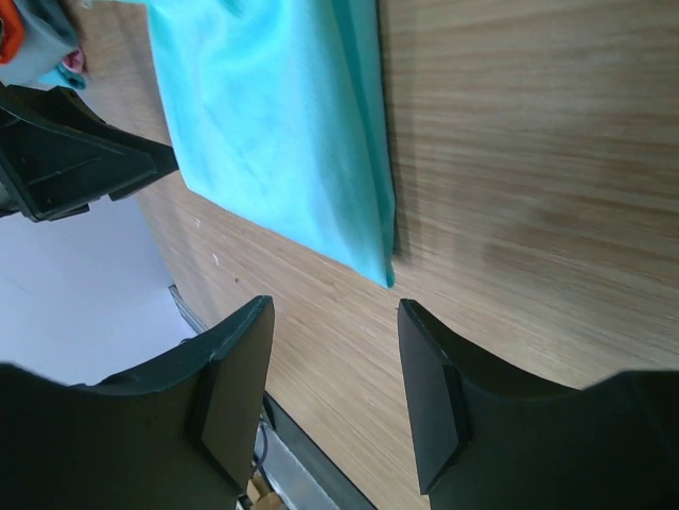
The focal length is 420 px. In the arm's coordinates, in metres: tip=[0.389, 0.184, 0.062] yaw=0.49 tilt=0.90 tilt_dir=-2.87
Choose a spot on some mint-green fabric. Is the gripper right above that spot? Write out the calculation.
Mint-green fabric: pixel (270, 84)
Where the gripper would land: (422, 252)
Gap right in the image ~ -0.064 m
Gap up in the image ~ 0.057 m
Image right, in the arm's axes = (cos(yaw), sin(yaw)) = (cos(0.49), sin(0.49)) = (0.882, 0.471)
Image up, in the arm's axes = (-sin(yaw), cos(yaw)) = (-0.471, 0.882)
Move = gap right * image right + gap up * image up = -0.064 * (0.882, 0.471) + 0.057 * (-0.471, 0.882) = (-0.083, 0.020) m
New position = tip + move = (0.389, 0.184) + (-0.083, 0.020) = (0.306, 0.204) m
Length of the move = sqrt((-0.083)**2 + 0.020**2) = 0.085 m
Lined up (within 0.02 m)? 0.085 >= 0.02, so no
